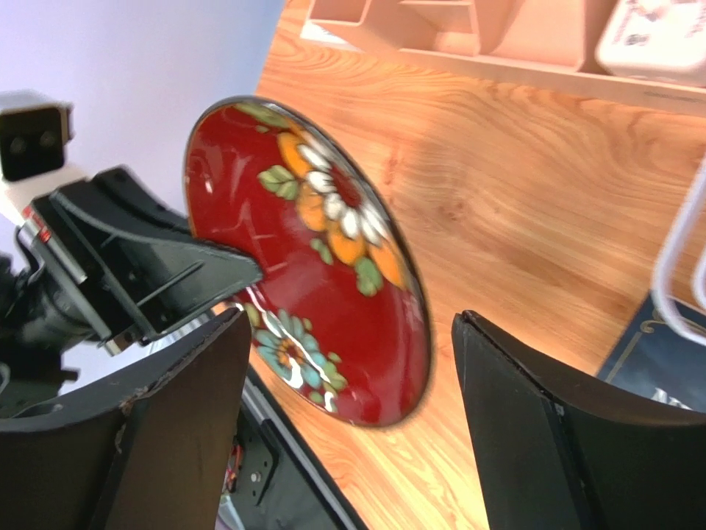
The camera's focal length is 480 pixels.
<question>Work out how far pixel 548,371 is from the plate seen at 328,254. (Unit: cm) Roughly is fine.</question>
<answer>11</answer>
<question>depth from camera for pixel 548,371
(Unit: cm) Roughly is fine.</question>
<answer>9</answer>
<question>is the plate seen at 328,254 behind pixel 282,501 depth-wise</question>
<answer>no</answer>
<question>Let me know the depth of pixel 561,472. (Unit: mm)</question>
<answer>71</answer>
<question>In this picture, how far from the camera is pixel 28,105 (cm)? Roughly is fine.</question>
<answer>25</answer>
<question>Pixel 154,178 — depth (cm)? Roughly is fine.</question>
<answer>69</answer>
